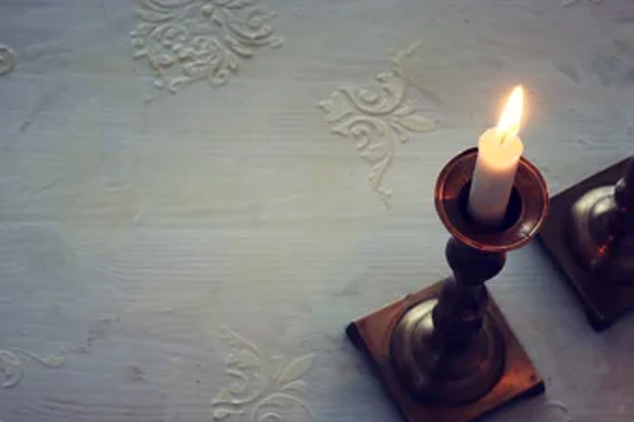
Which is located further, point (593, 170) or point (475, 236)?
point (593, 170)

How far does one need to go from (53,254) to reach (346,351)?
299mm

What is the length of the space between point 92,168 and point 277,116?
19cm

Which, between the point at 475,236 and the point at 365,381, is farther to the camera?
the point at 365,381

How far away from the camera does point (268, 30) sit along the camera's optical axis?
1258 mm

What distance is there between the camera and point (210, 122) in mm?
1225

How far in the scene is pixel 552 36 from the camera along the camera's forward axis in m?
1.26

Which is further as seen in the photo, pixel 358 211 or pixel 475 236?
pixel 358 211

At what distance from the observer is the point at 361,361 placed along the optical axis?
114 cm

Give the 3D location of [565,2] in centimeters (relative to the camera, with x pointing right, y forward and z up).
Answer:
(26, 127, 22)

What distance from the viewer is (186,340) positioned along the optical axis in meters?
1.14

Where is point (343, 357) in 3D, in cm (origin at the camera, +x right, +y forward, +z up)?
(2, 114, -14)

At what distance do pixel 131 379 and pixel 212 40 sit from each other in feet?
1.20

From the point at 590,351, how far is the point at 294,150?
35 cm

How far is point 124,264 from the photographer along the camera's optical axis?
3.82 ft

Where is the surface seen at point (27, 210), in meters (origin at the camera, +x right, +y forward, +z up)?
(-0.28, 1.18, 0.00)

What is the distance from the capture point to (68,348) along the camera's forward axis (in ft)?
3.72

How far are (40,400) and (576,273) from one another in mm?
522

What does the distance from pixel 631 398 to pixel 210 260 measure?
419 millimetres

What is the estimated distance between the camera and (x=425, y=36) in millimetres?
1259

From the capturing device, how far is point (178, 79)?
48.8 inches
